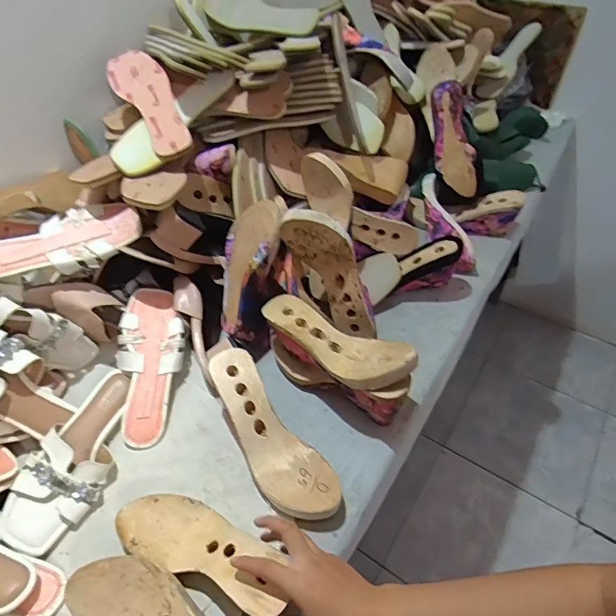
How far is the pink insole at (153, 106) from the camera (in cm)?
70.1
